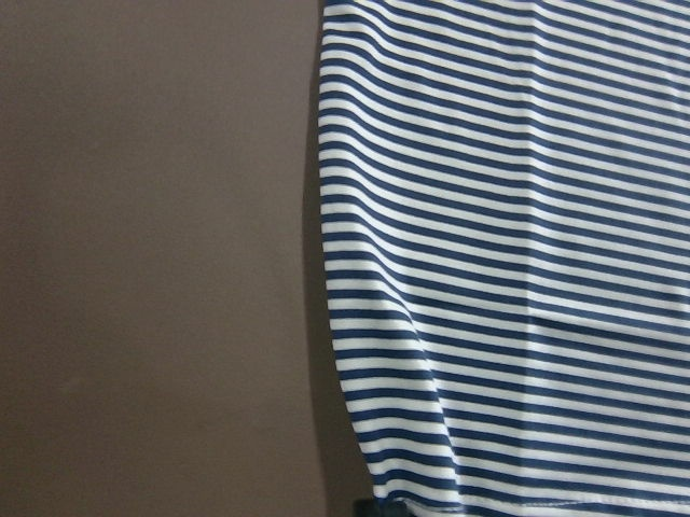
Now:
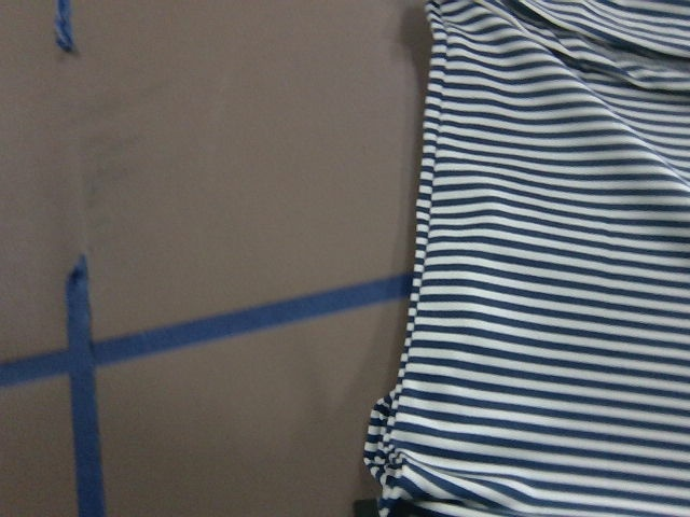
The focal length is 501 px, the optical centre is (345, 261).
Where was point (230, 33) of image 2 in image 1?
out of view
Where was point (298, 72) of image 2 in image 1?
out of view
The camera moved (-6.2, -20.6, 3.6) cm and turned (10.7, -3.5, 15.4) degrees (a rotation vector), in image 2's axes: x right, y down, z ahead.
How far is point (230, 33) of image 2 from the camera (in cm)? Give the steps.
Same point in image 1: out of view, so can't triangulate
Depth ≈ 24.8 cm
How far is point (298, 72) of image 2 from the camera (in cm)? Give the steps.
Same point in image 1: out of view, so can't triangulate
Depth ≈ 24.4 cm
